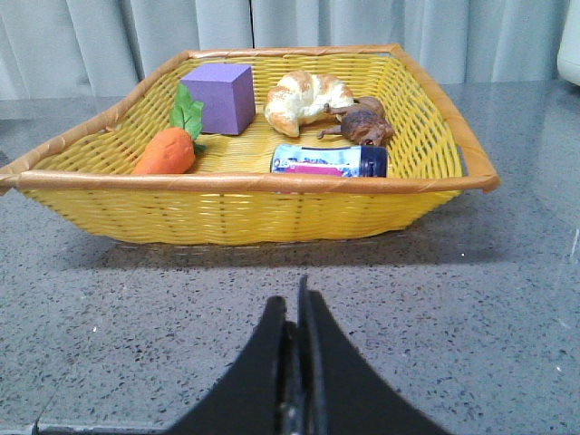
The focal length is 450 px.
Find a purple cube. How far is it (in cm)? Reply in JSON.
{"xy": [218, 97], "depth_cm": 47.0}
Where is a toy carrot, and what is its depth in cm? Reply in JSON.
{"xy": [167, 150], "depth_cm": 37.6}
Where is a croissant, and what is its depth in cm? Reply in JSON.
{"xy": [308, 97], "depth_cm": 48.2}
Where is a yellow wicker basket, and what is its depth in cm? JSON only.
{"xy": [244, 212], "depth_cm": 26.3}
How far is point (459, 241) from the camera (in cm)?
29.7
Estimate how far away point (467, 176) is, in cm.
25.5
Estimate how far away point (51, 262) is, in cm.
30.1
